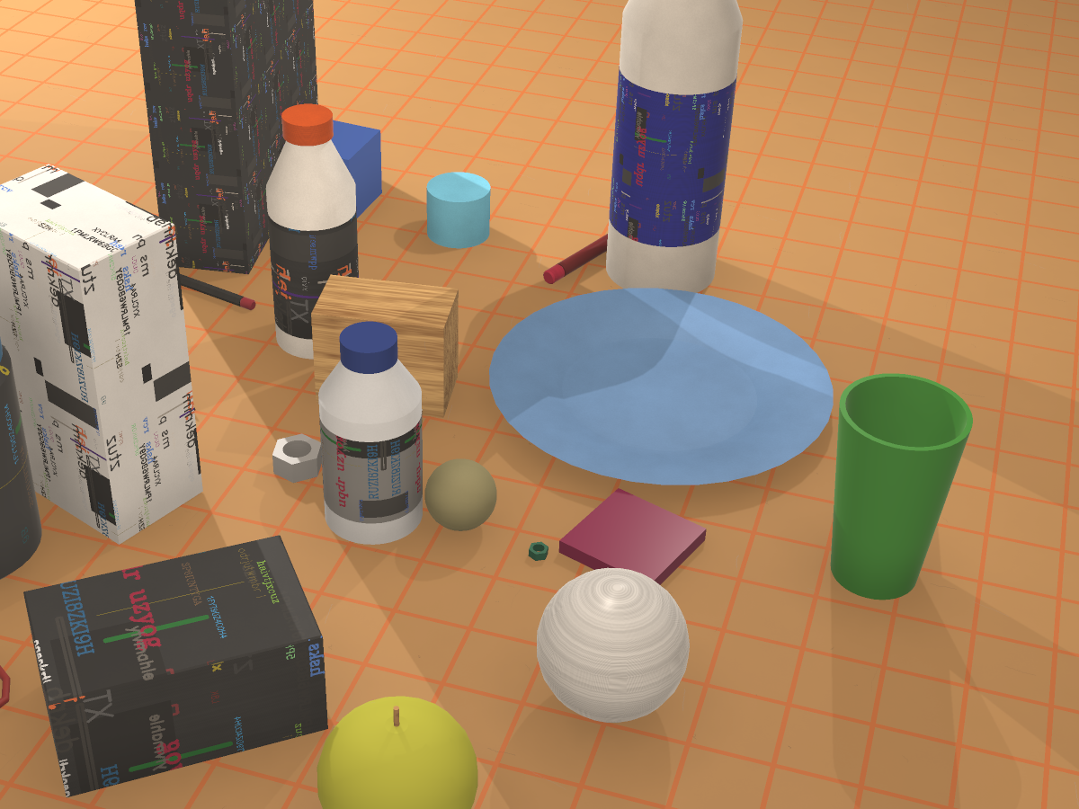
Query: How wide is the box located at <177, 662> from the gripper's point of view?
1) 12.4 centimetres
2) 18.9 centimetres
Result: 1) 12.4 centimetres
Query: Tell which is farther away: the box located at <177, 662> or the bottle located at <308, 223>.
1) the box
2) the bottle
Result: 2) the bottle
